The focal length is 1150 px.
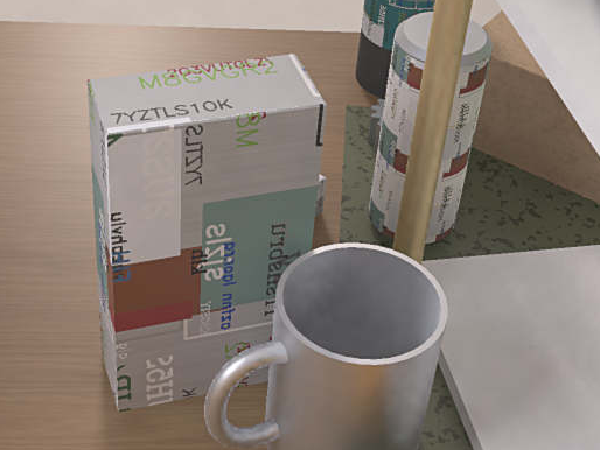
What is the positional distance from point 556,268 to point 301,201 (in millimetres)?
210

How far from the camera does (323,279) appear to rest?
552mm

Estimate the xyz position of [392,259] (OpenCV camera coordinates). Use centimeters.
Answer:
(4.4, 1.6, 54.3)

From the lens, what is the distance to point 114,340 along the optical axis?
544mm

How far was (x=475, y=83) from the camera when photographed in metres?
0.618

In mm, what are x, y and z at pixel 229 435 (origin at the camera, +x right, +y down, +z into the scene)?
(-32, 96, 527)

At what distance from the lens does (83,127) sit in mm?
756

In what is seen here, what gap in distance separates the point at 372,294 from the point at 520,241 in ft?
0.564

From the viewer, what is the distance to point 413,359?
495 millimetres

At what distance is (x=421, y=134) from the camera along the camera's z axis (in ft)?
1.950

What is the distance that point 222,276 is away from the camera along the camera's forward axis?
53.9 cm

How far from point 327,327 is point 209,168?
4.88 inches

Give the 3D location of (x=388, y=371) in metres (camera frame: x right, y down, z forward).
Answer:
(0.038, 0.063, 0.492)

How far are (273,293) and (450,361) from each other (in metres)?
0.111

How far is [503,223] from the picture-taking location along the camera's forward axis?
0.713 metres

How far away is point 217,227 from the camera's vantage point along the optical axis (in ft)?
1.698

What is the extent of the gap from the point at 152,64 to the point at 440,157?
0.288 meters
